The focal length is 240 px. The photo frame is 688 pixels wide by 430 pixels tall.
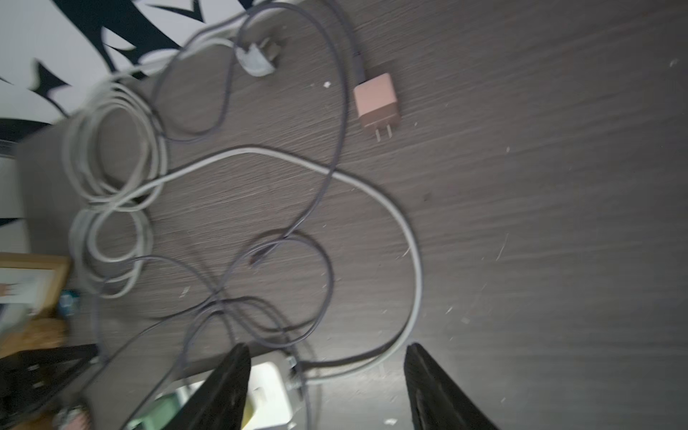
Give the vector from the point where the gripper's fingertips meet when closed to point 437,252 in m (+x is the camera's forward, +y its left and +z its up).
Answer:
(0.167, -0.115, 0.015)

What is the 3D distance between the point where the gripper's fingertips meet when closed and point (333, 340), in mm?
229

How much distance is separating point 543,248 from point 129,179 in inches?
22.80

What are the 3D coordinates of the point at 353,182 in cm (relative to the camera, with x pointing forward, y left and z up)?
(28.5, -2.6, 3.9)

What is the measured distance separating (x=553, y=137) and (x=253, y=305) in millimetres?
387

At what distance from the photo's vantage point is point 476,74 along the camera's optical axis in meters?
0.24

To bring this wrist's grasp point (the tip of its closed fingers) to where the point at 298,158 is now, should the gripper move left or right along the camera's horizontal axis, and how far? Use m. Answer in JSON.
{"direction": "left", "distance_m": 0.042}

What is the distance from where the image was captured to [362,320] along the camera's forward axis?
0.29 meters

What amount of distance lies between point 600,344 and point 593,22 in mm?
271

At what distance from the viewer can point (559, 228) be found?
228 millimetres

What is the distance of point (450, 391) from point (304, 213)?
0.26 metres

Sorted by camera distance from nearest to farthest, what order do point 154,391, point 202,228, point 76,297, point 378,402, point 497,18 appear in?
point 497,18 < point 378,402 < point 202,228 < point 154,391 < point 76,297

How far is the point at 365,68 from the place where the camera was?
0.28 metres

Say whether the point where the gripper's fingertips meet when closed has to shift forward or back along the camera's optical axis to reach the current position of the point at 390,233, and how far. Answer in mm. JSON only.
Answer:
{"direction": "forward", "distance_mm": 182}

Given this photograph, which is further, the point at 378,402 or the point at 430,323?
the point at 378,402

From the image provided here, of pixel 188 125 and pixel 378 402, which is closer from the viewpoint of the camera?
pixel 378 402

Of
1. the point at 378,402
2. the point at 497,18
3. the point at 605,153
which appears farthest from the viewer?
the point at 378,402

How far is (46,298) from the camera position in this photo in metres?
0.46

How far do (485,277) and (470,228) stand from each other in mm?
49

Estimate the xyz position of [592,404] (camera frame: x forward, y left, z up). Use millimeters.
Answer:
(224, -244, -162)

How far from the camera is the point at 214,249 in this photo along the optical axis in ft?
1.17

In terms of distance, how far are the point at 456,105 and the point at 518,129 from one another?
6.1 centimetres

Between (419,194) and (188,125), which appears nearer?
(419,194)

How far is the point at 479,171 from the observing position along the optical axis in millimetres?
247

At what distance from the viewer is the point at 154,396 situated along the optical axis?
1.346 ft

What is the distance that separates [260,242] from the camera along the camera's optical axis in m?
0.33

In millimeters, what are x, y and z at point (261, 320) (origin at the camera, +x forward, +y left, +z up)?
(337, 98, -134)
